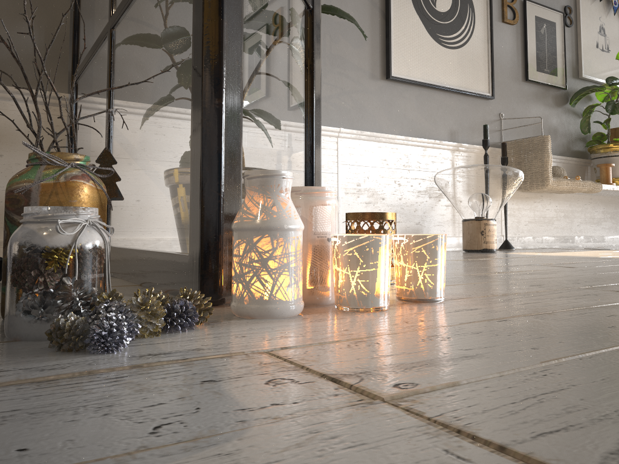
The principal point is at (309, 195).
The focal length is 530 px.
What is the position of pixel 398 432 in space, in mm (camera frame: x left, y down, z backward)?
(-46, 121, -273)

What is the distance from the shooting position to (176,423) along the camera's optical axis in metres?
0.29

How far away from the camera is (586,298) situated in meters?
0.83

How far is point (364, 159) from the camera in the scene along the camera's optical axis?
265 centimetres

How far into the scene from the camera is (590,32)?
3769mm

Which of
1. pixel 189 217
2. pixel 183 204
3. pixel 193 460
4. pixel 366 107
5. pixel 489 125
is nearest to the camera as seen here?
pixel 193 460

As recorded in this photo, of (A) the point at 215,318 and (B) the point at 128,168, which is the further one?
(B) the point at 128,168

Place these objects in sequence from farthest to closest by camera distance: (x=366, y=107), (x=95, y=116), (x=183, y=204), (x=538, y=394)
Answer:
(x=366, y=107) > (x=95, y=116) > (x=183, y=204) > (x=538, y=394)

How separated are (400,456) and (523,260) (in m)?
1.78

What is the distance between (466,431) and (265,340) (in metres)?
0.26

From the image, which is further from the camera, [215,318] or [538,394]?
[215,318]

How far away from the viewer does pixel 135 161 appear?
3.70 ft

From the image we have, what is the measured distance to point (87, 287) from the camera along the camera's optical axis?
52cm

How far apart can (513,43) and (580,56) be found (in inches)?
27.1

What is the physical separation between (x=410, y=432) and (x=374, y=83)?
2551 mm

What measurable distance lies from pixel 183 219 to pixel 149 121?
0.95ft

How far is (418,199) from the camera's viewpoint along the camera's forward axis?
2.82 metres

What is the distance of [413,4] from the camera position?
286 cm

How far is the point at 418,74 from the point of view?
2.85 m

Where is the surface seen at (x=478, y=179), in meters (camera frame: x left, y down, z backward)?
(-0.79, -0.08, -2.51)

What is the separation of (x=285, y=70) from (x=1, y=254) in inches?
50.4

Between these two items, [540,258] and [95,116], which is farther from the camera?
[540,258]

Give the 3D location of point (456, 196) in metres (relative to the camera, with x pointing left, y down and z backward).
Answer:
(-0.72, 0.00, -2.62)
